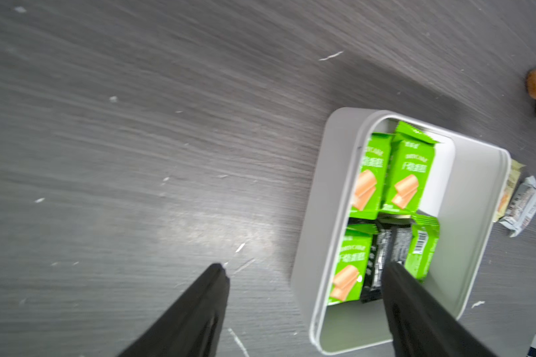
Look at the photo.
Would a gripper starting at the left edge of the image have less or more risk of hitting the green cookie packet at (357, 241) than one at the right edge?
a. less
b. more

a. less

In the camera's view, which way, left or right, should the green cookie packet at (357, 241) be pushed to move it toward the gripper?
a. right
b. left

b. left

